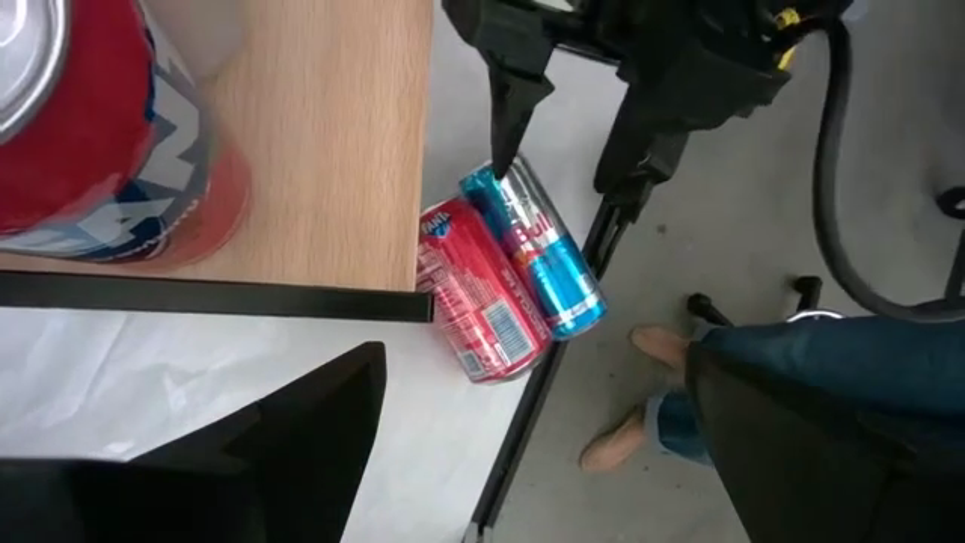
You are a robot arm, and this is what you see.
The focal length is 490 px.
the red can at <91, 122> left or right of hand:
Left
sensor-to-red can at <91, 122> distance:
0.09 m
EE-frame vertical error the red can at <91, 122>:
Up: 0.05 m
